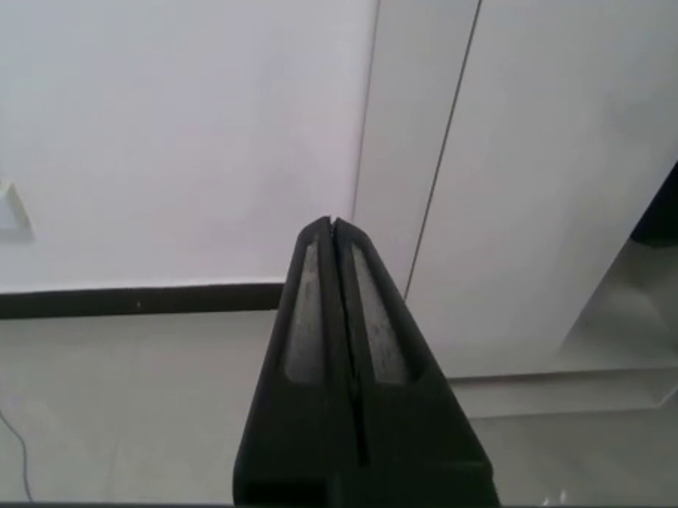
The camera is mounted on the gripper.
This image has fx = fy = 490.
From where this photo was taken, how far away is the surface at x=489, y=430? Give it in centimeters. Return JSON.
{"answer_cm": 80.4}
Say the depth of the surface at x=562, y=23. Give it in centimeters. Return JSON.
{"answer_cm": 37.9}
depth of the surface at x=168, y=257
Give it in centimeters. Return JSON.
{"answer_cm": 79.0}
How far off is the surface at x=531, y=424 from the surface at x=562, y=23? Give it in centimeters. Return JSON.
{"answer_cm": 65.5}
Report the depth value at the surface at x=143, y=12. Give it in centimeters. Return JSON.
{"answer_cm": 55.4}
